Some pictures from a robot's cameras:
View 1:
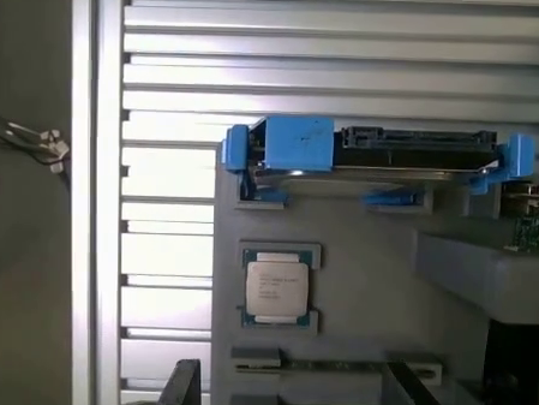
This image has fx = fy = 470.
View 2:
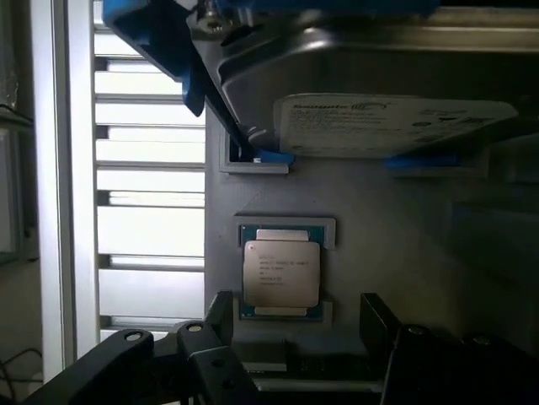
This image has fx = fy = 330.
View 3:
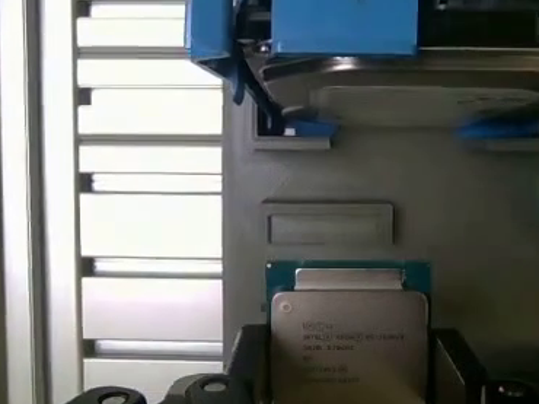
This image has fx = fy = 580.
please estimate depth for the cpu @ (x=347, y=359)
Around 14.0 cm.
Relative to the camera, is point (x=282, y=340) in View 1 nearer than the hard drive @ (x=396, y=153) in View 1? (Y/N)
N.
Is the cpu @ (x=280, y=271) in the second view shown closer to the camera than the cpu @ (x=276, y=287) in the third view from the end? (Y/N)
Y.
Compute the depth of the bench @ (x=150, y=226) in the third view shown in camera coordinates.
Around 27.4 cm.
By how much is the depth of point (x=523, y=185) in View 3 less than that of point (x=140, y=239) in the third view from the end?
9.4 cm.
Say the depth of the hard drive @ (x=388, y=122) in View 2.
Around 9.5 cm.
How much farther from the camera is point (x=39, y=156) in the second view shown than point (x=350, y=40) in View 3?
10.2 cm.
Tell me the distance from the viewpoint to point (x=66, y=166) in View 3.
Around 27.4 cm.
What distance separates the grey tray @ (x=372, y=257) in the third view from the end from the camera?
Around 33.8 cm.
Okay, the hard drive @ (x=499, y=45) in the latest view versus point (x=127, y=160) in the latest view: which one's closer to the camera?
The hard drive @ (x=499, y=45) in the latest view.
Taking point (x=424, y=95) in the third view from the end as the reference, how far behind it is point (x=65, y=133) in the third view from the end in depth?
Around 77.8 cm.
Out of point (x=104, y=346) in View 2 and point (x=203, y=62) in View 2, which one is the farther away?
Point (x=104, y=346) in View 2.
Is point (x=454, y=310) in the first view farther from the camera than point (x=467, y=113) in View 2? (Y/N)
Y.
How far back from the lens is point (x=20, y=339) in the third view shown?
Around 28.1 cm.
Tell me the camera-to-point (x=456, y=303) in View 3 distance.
Around 25.7 cm.
